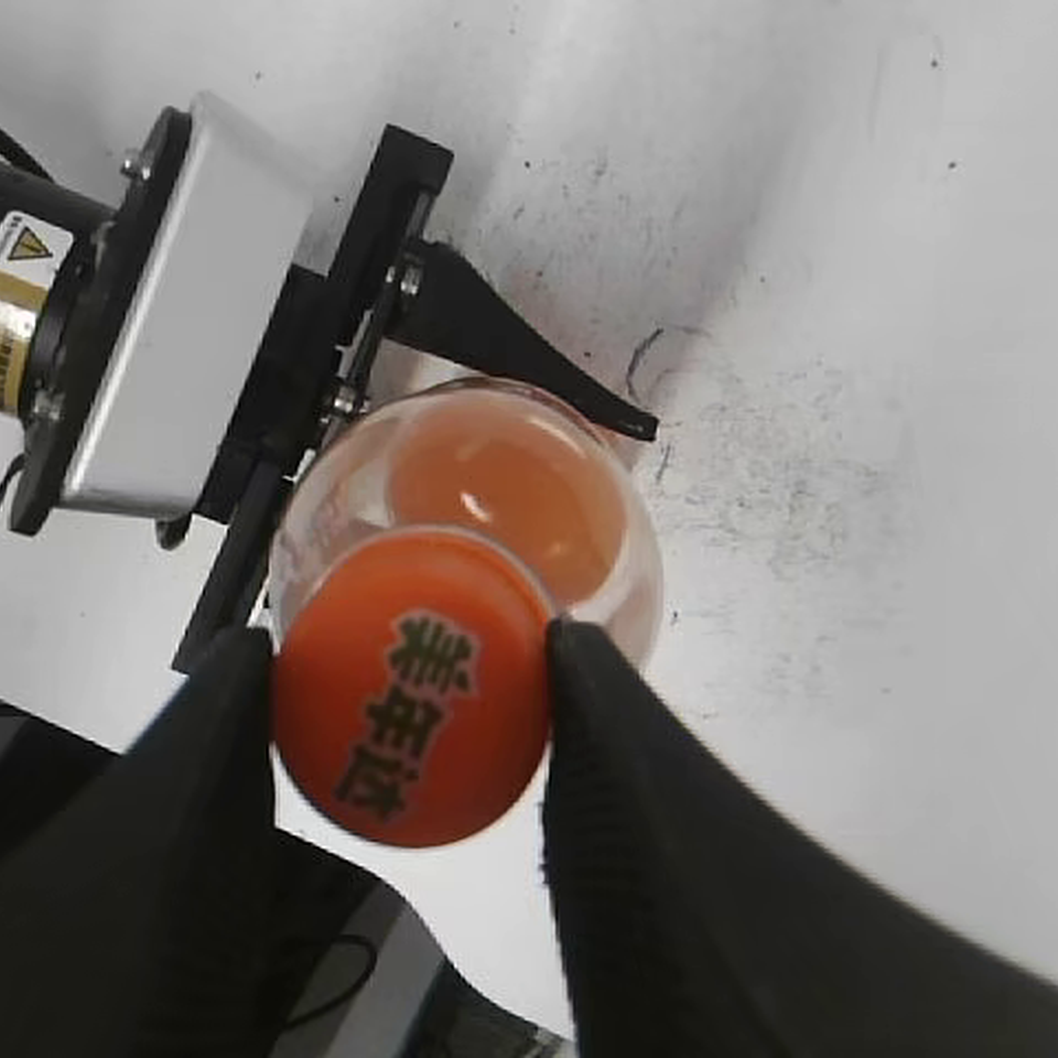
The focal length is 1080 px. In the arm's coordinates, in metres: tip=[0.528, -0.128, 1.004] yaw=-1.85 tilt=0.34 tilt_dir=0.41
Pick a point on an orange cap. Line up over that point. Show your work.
Orange cap: pixel (413, 717)
Where the gripper would land: (414, 715)
Error right in the picture ≈ 0.003 m
Error up in the picture ≈ 0.004 m
Picture right, in the arm's axes = (cos(yaw), sin(yaw)) = (cos(-1.85), sin(-1.85)) = (-0.276, -0.961)
Picture up, in the arm's axes = (-sin(yaw), cos(yaw)) = (0.961, -0.276)
Move = error right × picture right + error up × picture up = 0.003 × (-0.276, -0.961) + 0.004 × (0.961, -0.276) = (0.003, -0.004) m
Target = tip + move = (0.528, -0.128) + (0.003, -0.004) = (0.531, -0.132) m
Distance to move = √(0.003² + (-0.004)²) = 0.005 m
Already lined up (within 0.02 m)? 0.005 < 0.02, so yes
